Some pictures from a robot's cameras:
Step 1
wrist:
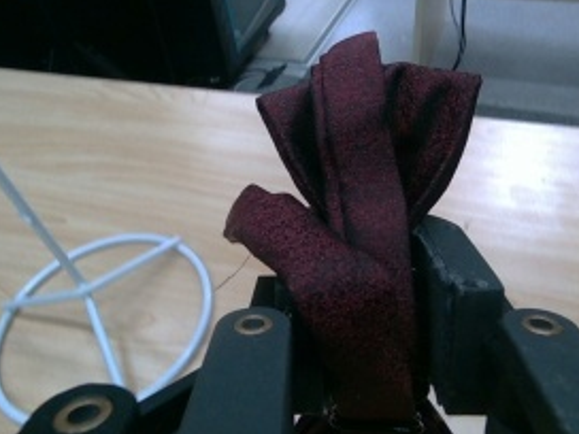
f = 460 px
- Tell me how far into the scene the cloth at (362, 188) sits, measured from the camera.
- It's roughly 0.084 metres from the lens.
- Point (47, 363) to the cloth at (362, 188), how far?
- ~0.271 metres
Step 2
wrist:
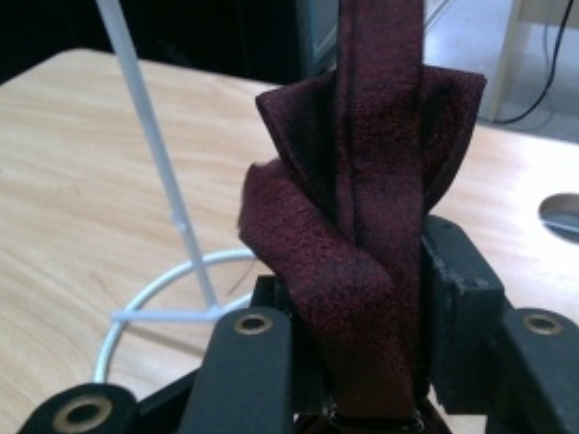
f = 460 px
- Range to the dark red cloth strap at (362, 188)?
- Depth: 0.083 metres.
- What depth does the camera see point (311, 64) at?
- Roughly 1.536 metres from the viewpoint.
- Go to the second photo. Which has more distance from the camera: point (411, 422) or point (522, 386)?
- Point (411, 422) sits farther back.
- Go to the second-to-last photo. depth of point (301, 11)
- The depth is 1.928 metres.
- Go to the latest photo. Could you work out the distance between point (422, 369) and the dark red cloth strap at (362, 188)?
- I get 0.035 metres.
